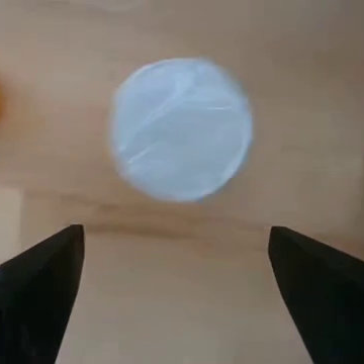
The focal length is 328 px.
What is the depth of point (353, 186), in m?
0.174
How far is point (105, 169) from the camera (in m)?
0.167
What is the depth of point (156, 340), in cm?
17.9
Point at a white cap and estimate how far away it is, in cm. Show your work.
Location: (180, 128)
Edge pixels: (111, 130), (252, 130)
Apparent size = 252 - 111 = 141 px
Physical size: about 4.4 cm
Depth = focal length * physical size / apparent size = 328 * 4.4 / 141 = 10.2 cm
